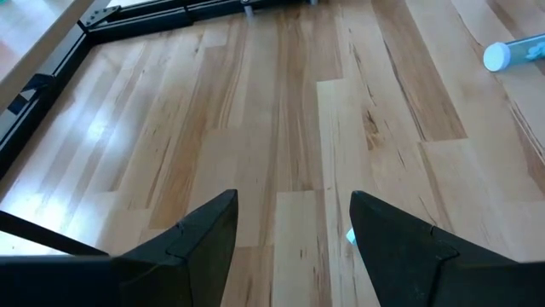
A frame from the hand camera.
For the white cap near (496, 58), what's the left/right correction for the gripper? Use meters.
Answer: Looks like 0.212m to the right.
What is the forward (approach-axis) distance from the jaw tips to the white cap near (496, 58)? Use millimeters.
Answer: 194mm in the pointing direction.
